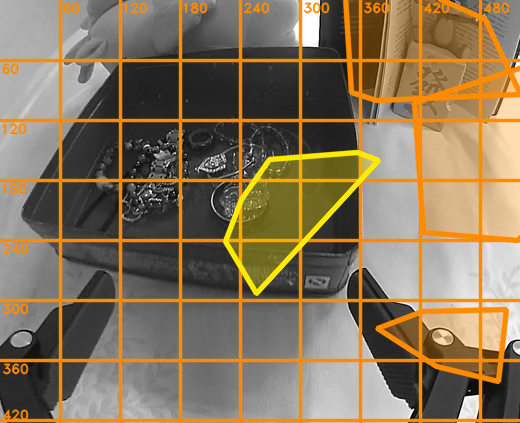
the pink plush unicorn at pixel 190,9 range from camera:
29 centimeters
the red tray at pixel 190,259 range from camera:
19 centimeters
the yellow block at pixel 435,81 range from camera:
28 centimeters
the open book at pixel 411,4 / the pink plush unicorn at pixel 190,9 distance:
24 centimeters
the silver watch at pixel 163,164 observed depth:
28 centimeters
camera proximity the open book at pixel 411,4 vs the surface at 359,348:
The surface at 359,348
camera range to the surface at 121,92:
33 centimeters
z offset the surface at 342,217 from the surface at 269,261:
6 centimeters
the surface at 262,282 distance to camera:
21 centimeters
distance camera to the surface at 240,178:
28 centimeters
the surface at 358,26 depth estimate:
28 centimeters
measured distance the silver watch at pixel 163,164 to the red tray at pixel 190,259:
13 centimeters
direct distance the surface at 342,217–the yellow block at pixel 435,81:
19 centimeters
